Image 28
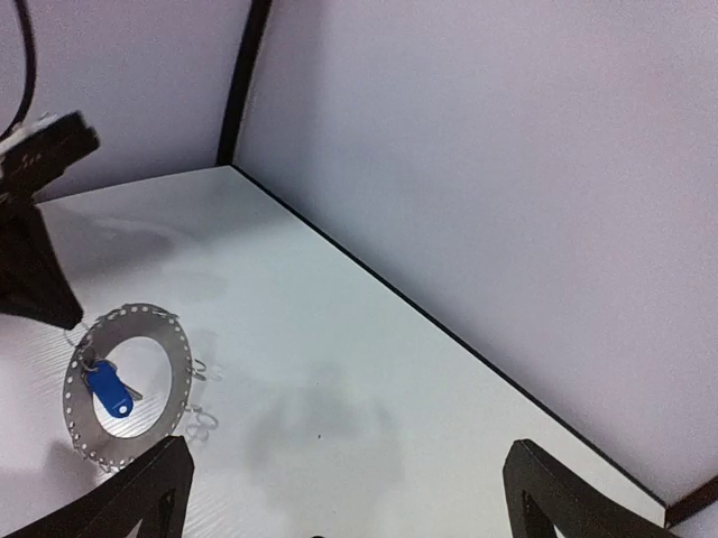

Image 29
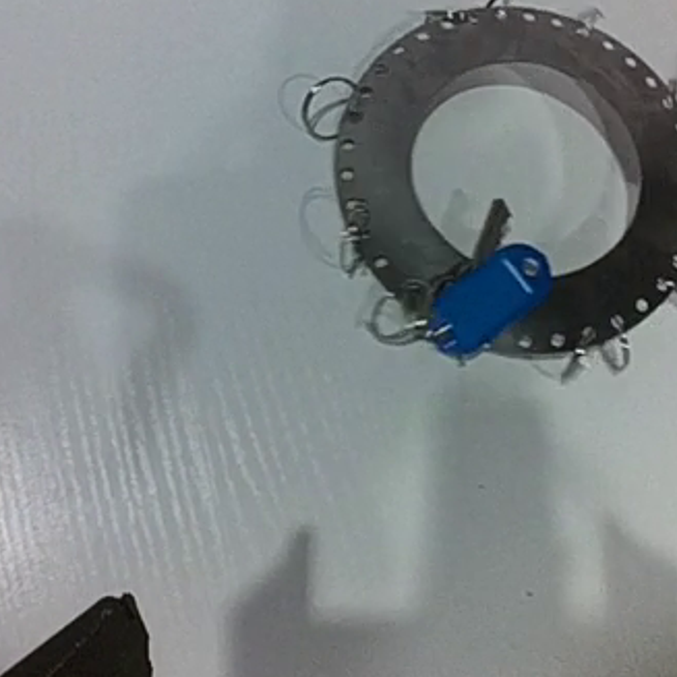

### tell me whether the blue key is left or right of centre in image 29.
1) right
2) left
1

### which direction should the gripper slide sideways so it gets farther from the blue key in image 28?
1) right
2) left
1

